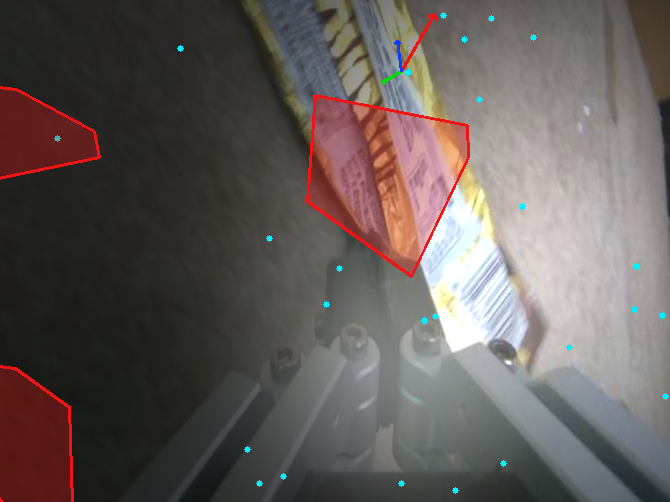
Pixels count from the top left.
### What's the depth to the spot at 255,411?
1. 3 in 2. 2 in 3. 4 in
1

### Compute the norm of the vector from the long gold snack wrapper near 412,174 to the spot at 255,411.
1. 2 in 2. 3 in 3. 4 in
3

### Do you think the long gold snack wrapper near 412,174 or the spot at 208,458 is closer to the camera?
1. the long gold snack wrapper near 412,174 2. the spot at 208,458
2

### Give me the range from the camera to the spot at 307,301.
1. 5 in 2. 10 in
1

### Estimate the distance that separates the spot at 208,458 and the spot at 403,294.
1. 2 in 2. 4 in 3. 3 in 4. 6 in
3

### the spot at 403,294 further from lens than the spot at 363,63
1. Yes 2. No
2

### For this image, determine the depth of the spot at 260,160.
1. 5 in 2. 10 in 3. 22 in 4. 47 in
1

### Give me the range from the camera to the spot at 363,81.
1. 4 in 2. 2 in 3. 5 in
3

